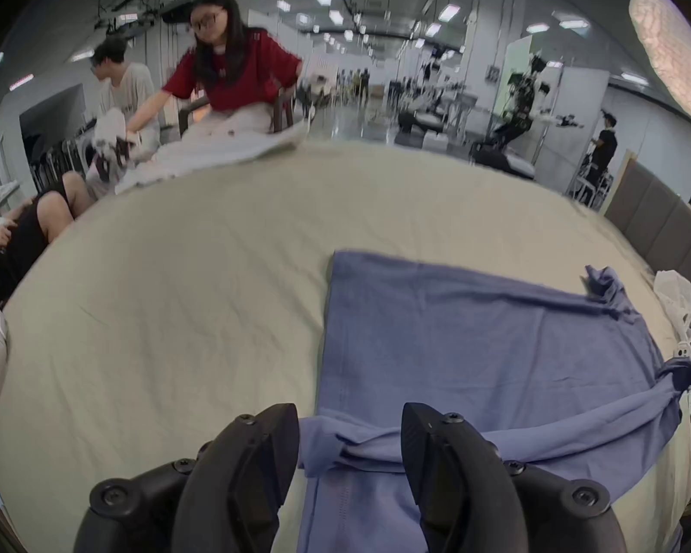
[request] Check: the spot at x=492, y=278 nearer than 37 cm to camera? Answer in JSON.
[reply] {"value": true}
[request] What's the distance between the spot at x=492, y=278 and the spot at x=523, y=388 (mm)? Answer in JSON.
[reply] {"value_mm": 152}
